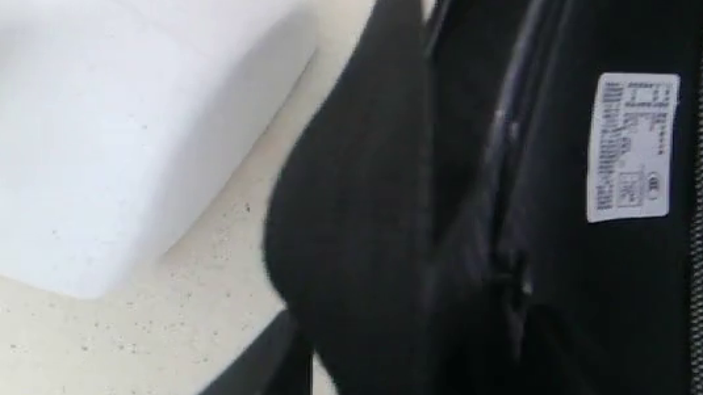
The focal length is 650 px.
measured fingertip distance to the white label	3.7 inches
